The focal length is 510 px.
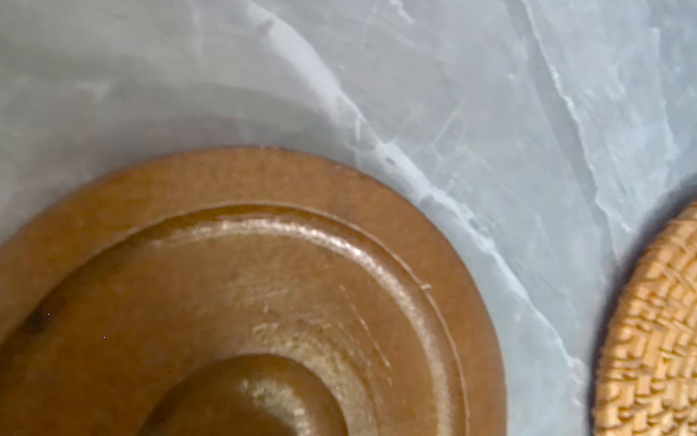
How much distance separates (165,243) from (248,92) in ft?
0.099

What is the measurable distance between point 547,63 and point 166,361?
10.2 cm

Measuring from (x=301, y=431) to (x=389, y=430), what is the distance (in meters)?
0.018

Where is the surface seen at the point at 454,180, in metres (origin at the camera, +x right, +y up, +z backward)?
(0.022, 0.008, -0.114)

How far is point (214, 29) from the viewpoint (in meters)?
0.090

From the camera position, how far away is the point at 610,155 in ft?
0.443

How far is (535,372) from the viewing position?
0.129 meters

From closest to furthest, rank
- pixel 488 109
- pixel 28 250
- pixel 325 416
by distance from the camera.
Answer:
1. pixel 28 250
2. pixel 325 416
3. pixel 488 109

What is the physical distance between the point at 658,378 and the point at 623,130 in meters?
0.060

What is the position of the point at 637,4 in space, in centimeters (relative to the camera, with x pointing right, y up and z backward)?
(7.1, 5.0, -13.5)

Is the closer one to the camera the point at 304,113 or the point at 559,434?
the point at 304,113

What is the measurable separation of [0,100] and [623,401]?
5.81 inches

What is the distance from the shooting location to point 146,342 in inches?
3.17

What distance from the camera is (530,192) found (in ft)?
0.408

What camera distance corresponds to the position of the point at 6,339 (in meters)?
0.073

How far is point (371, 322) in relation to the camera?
0.317ft

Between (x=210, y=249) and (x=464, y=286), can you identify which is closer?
(x=210, y=249)

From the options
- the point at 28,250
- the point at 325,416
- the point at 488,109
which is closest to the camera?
the point at 28,250

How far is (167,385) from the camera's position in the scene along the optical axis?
0.082m

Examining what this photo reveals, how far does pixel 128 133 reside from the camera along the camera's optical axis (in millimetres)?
84

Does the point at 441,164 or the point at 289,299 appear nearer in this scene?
the point at 289,299

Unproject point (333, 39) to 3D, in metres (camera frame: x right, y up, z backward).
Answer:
(-0.003, 0.032, -0.100)

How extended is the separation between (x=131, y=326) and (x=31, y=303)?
0.015 metres
